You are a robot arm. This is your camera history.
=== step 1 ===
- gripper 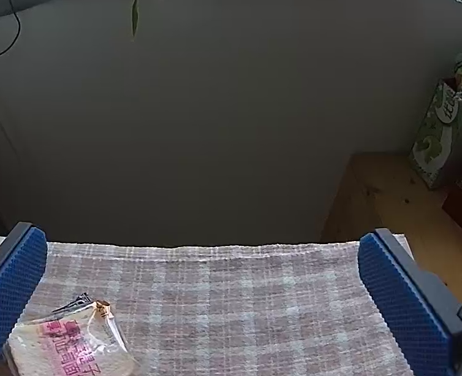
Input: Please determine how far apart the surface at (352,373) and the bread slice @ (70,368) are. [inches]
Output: 10.4 inches
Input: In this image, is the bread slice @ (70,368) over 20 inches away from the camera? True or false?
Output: False
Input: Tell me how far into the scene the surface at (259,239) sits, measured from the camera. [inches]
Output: 43.7 inches
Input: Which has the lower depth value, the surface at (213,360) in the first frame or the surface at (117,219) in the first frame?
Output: The surface at (213,360) in the first frame
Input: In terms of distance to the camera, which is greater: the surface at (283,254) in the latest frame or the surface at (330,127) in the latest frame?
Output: The surface at (330,127) in the latest frame
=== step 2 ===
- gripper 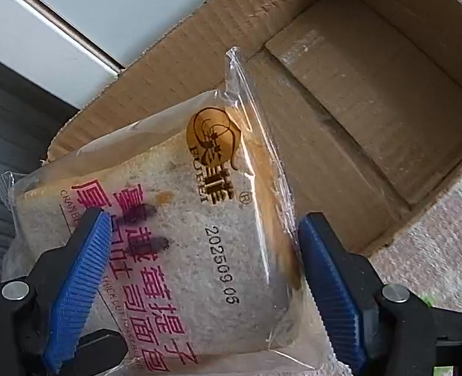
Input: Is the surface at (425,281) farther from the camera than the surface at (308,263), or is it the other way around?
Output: The surface at (425,281)
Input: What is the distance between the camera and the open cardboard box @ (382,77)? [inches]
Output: 8.8 inches
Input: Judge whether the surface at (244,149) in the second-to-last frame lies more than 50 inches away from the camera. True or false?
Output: False
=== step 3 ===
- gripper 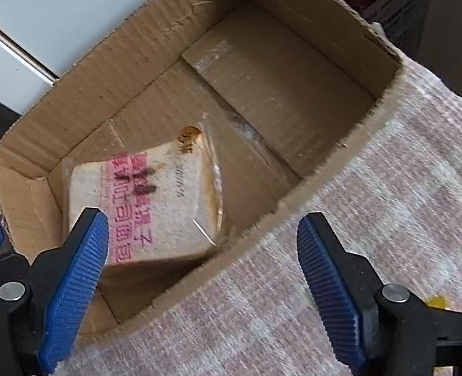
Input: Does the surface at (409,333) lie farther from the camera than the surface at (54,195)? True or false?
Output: False
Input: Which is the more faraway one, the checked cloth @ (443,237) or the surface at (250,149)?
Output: The surface at (250,149)
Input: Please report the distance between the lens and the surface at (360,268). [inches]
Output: 3.6 inches
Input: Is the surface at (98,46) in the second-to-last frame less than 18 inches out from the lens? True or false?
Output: True
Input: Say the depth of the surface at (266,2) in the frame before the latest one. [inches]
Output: 9.3 inches
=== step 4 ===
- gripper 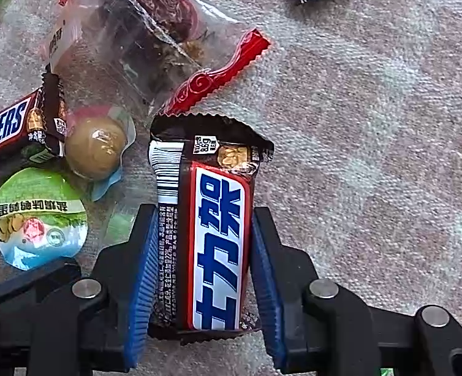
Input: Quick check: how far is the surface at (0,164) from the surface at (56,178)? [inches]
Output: 1.3 inches
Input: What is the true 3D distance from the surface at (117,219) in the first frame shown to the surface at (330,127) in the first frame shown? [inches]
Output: 23.6 inches
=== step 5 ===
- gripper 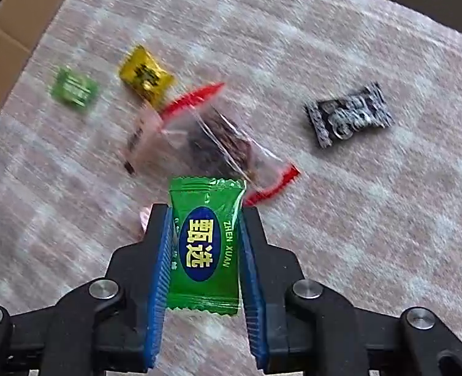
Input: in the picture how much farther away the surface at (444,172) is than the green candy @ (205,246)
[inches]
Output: 3.7 inches
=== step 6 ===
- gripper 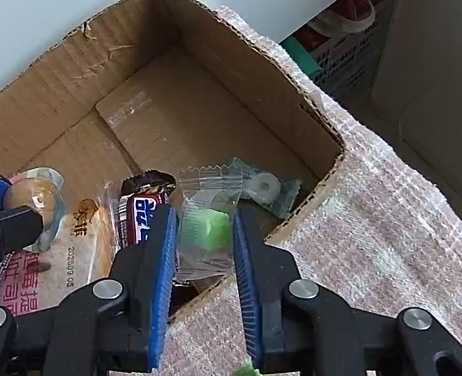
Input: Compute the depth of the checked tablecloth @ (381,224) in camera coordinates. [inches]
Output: 8.2 inches
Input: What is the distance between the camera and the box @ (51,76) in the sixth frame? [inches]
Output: 8.7 inches
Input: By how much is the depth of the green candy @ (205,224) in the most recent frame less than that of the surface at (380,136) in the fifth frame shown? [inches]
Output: 3.4 inches
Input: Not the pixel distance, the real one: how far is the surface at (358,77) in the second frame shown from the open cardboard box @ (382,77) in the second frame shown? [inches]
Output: 0.6 inches
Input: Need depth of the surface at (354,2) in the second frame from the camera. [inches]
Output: 9.4 inches
